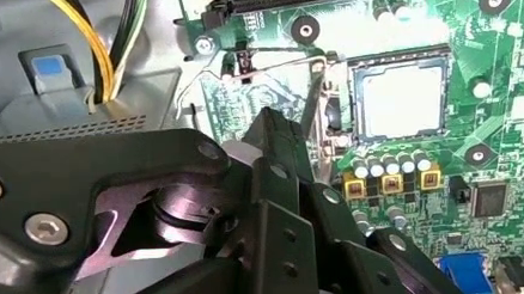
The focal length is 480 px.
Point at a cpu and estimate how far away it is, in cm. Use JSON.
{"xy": [400, 97], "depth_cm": 20.5}
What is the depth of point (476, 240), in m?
0.26
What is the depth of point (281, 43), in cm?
20.0
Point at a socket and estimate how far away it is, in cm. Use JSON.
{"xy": [331, 100], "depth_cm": 21.1}
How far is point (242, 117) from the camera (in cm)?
22.2
